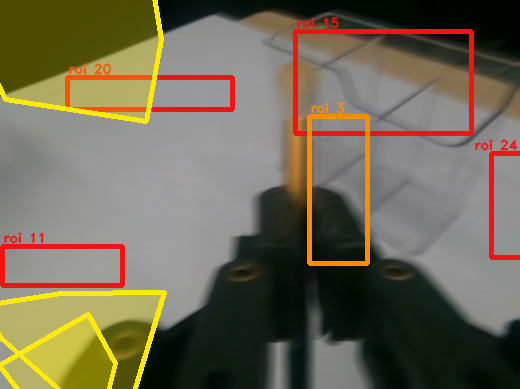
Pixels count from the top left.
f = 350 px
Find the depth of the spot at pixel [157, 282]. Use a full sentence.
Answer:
The spot at pixel [157, 282] appears at a camera distance of 0.219 m.
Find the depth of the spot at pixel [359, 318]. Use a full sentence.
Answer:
The spot at pixel [359, 318] sits 0.075 m from the camera.
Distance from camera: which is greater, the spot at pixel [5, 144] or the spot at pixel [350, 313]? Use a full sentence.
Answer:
Given the spot at pixel [5, 144] and the spot at pixel [350, 313], the farther one from the lens is the spot at pixel [5, 144].
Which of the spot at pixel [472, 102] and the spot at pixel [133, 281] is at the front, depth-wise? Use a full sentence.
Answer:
Of the spot at pixel [472, 102] and the spot at pixel [133, 281], the lower depth value goes to the spot at pixel [472, 102].
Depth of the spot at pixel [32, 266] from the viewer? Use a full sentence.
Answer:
The distance between the camera and the spot at pixel [32, 266] comes out to 0.237 m.
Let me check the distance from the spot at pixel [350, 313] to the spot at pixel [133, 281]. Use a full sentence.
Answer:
The spot at pixel [133, 281] lies at a distance from the spot at pixel [350, 313] of about 0.178 m.
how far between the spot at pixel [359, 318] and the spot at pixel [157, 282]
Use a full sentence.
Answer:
The direct distance between the spot at pixel [359, 318] and the spot at pixel [157, 282] works out to 0.170 m.
